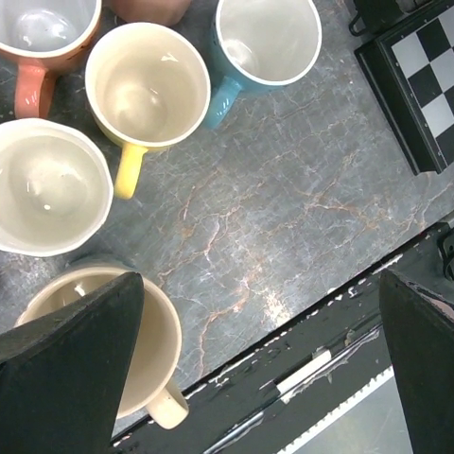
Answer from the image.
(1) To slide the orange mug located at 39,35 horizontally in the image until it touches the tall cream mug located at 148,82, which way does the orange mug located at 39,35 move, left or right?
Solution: Right
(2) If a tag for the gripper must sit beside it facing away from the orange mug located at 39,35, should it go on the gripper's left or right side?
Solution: Right
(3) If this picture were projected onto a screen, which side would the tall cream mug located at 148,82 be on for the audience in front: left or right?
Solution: Left
